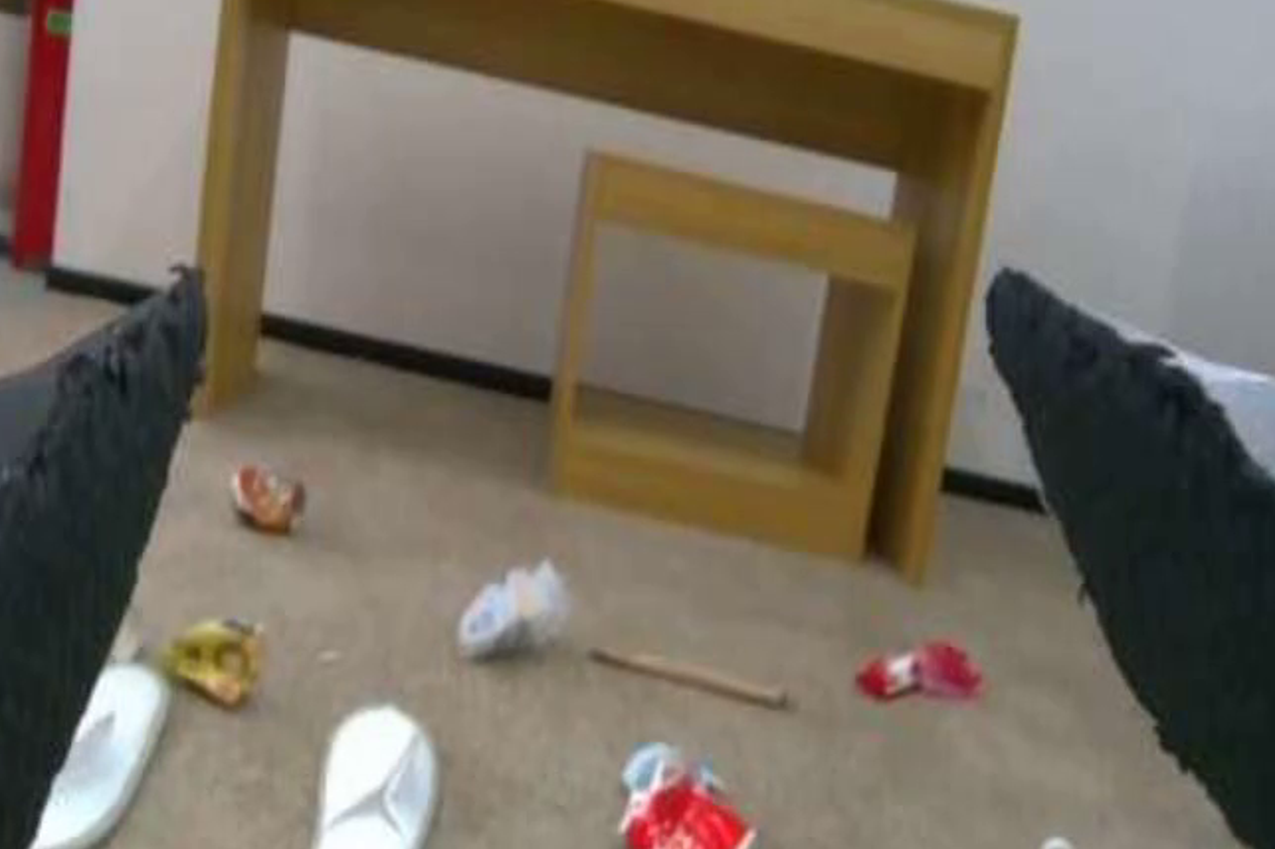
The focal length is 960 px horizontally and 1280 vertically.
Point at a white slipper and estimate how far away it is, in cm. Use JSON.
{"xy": [381, 762], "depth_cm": 84.8}
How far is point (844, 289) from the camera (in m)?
1.881
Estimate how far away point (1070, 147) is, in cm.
220.5
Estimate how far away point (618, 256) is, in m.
2.211
